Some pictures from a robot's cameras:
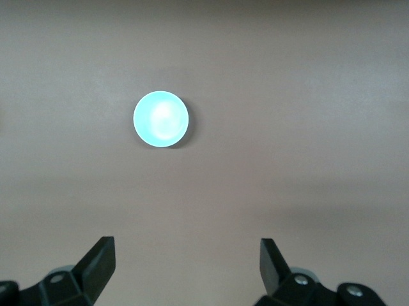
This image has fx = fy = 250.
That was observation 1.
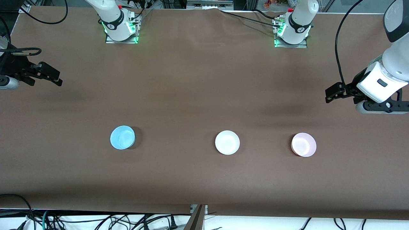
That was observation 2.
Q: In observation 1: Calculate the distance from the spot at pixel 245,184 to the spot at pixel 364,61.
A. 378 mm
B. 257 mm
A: A
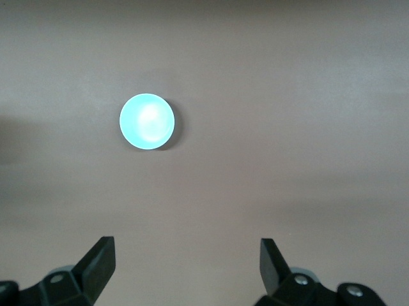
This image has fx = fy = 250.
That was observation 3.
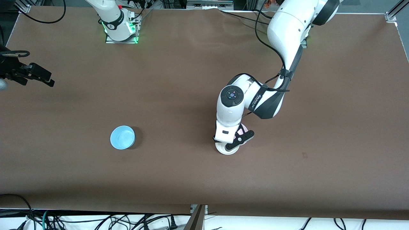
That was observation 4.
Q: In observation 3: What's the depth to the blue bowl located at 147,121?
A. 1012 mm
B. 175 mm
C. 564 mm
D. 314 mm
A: C
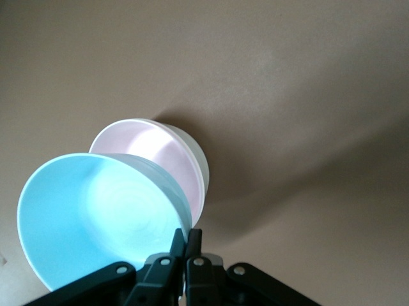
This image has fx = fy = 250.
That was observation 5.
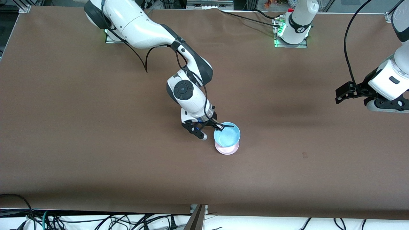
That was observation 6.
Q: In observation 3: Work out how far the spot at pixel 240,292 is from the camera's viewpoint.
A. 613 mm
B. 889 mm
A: A
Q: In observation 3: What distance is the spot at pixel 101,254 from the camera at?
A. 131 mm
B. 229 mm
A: A
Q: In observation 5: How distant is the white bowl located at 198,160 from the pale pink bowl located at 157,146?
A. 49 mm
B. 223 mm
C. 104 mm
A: A
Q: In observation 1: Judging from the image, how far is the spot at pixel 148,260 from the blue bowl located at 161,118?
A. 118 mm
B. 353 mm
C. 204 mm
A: B
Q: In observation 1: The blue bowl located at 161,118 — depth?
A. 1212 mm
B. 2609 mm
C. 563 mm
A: C
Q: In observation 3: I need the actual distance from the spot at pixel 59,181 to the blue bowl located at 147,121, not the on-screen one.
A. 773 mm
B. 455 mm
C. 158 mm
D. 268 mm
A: D
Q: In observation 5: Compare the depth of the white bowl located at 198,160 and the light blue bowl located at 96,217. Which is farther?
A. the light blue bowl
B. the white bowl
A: B
